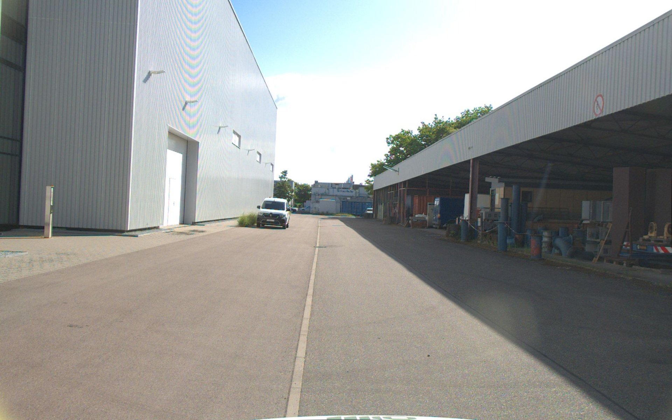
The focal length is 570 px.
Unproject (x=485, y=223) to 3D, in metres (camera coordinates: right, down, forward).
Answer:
(6.86, 0.74, 26.84)

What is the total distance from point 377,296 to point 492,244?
15.2 meters

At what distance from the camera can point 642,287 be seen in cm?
1160

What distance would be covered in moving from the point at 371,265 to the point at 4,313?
380 inches

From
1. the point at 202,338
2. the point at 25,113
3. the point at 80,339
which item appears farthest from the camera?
the point at 25,113

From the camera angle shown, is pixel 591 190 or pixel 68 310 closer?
pixel 68 310

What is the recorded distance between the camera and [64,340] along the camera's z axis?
573 cm

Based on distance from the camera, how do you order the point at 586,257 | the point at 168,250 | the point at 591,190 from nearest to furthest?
the point at 168,250 → the point at 586,257 → the point at 591,190

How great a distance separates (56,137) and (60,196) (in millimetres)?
2031

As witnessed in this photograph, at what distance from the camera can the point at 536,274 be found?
13.6 meters

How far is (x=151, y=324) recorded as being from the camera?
22.1 feet

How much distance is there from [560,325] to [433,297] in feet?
8.76

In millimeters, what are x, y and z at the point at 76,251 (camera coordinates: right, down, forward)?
(-6608, 1067, 14108)

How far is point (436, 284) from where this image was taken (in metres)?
11.6

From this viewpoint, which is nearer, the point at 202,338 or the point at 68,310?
the point at 202,338

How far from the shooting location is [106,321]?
263 inches

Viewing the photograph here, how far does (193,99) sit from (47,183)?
34.9 ft

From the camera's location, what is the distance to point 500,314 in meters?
8.20

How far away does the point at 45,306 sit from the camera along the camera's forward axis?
7251 mm

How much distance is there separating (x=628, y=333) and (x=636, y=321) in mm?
1077

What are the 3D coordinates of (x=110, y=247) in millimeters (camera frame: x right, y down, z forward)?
(-6416, 1084, 15710)

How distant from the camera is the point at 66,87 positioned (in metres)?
20.1

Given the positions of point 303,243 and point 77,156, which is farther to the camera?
point 303,243
